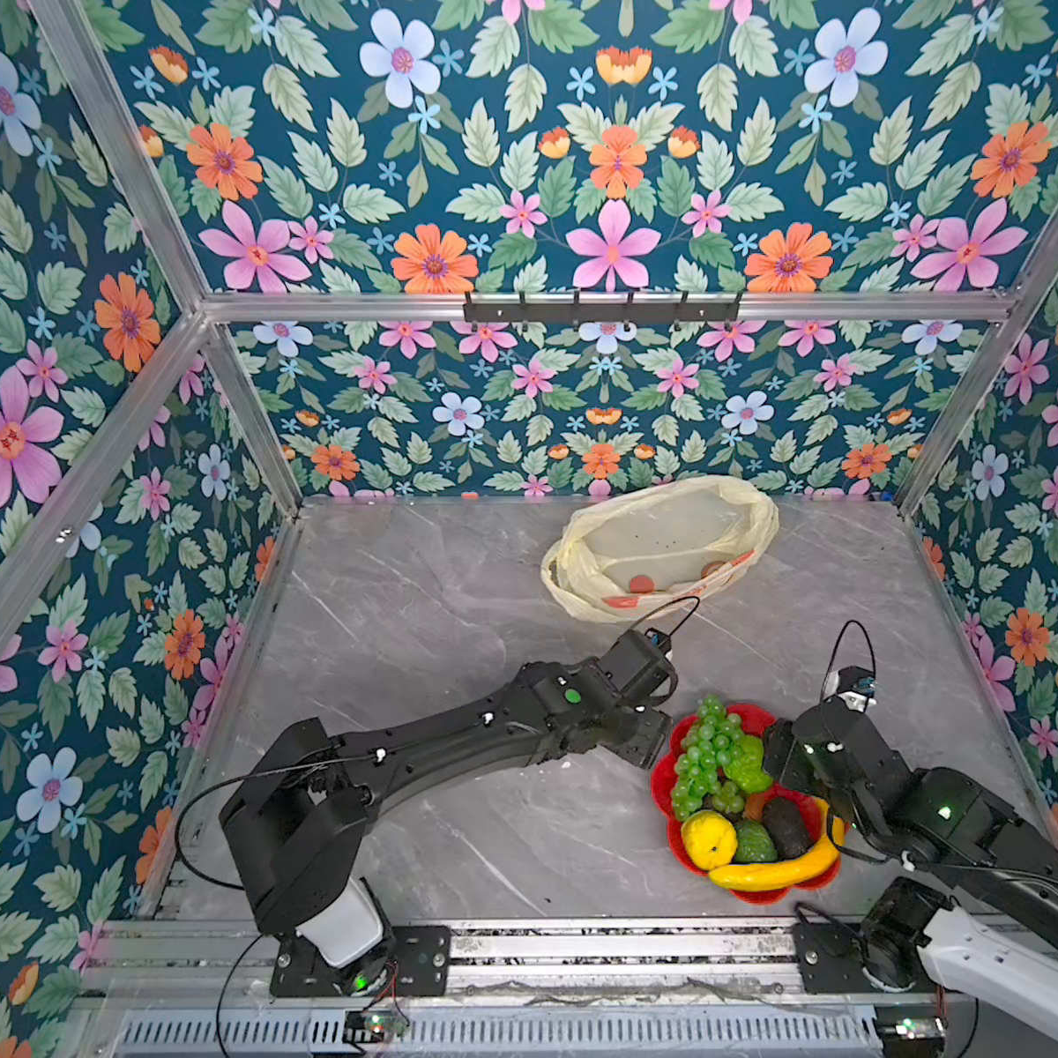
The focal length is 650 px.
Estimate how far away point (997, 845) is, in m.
0.51
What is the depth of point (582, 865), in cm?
82.9
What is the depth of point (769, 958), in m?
0.77
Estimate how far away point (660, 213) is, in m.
0.86
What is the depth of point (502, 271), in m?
0.92
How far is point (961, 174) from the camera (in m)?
0.82
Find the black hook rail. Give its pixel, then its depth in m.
(575, 311), 0.942 m
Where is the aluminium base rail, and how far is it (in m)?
(626, 963), 0.766 m
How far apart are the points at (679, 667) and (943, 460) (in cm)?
63.4
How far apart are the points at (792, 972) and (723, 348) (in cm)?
86.4
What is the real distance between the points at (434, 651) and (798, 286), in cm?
78.0
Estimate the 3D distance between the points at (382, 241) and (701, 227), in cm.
43.6
